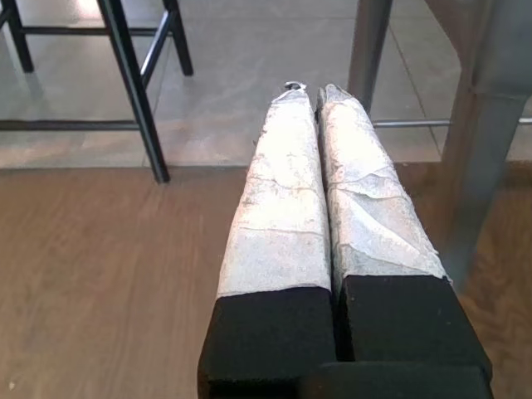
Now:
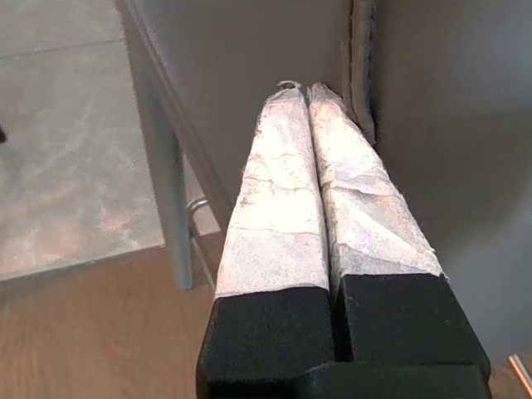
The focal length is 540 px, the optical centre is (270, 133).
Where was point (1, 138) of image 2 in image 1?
[189, 73]
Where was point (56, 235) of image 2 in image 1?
[226, 144]
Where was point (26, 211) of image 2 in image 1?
[204, 124]
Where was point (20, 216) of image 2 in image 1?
[199, 126]
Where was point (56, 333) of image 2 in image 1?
[219, 208]
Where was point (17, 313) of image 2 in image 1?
[191, 190]
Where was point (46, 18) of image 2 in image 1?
out of view
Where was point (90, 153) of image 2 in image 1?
[259, 93]
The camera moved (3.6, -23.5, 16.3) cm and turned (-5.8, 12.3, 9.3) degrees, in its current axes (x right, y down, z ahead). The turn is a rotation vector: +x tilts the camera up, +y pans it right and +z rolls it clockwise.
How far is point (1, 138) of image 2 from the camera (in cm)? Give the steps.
Match in image 1: (189, 73)
Lens distortion: small
Without the rotation = (189, 73) rotated by (5.8, -12.3, -9.3) degrees = (48, 36)
Disparity in y = 36 - 138 = -102 px
Pixels from centre = 36 - 133 = -97 px
Depth = (focal length · move down - pixels from centre · move ahead) / disparity = (540 · (-23.5) - (-97) · 16.3) / (-102) = (-12690 - (-1581.1)) / (-102) = -11108.9 / (-102) = 108.9 cm
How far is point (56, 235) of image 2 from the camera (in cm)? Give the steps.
Match in image 1: (226, 144)
Lens distortion: small
Without the rotation = (226, 144) rotated by (5.8, -12.3, -9.3) degrees = (103, 106)
Disparity in y = 106 - 235 = -129 px
Pixels from centre = 106 - 133 = -27 px
Depth = (focal length · move down - pixels from centre · move ahead) / disparity = (540 · (-23.5) - (-27) · 16.3) / (-129) = (-12690 - (-440.1)) / (-129) = -12249.9 / (-129) = 95.0 cm
